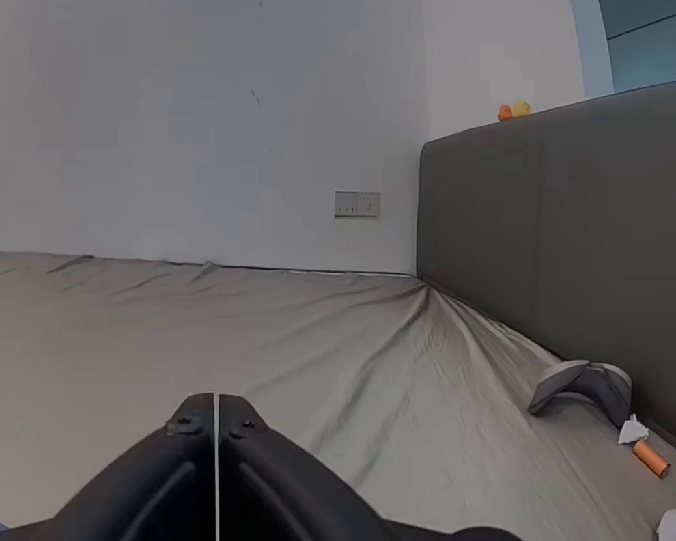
Prompt: Would you say the point at (515, 5) sits under 120cm away from the camera? Yes or no?
Response: Yes

Prompt: Report the depth value at the point at (166, 142). (Unit: centimeters) Tell me briefly.
Response: About 128cm from the camera.

Prompt: distance from the point at (270, 177) to the point at (166, 142), in centimeters? Tell me briefly.
Response: roughly 41cm

Prompt: From the camera's point of view, is the point at (511, 396) more than 30cm away? Yes or no?
Response: Yes

Prompt: depth from camera for the point at (270, 380)
(Unit: centimeters) Tell me briefly.
Response: I'd say 61cm.

Prompt: What's farther from the viewpoint: the point at (448, 53) or the point at (398, 242)? Tell me briefly.
Response: the point at (398, 242)

Prompt: Tell me the distance from the camera to the point at (270, 177). (Unit: centimeters) Tell me briefly.
Response: Depth: 139cm.

